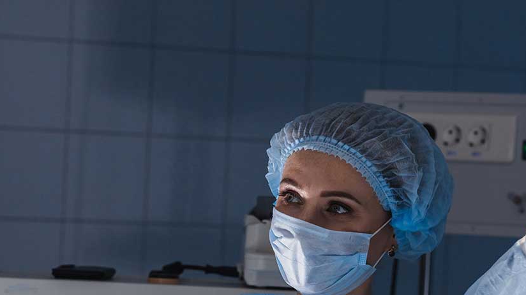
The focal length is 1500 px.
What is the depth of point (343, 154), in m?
2.188
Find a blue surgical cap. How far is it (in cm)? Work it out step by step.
Location: (378, 164)
Opposite edges: (296, 118), (447, 209)
Size in pixels = √((447 - 296)² + (209 - 118)²) = 176 px
Physical size ≈ 26.1 cm
Distance from the camera = focal length × physical size / size in pixels = 1500 × 26.1 / 176 = 222.4 cm
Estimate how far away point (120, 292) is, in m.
2.646
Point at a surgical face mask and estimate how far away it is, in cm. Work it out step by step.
Location: (320, 257)
Opposite edges: (269, 237), (369, 276)
Size in pixels = √((369 - 269)² + (276 - 237)²) = 107 px
Physical size ≈ 15.6 cm
Distance from the camera = focal length × physical size / size in pixels = 1500 × 15.6 / 107 = 218.7 cm
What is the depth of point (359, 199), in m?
2.197
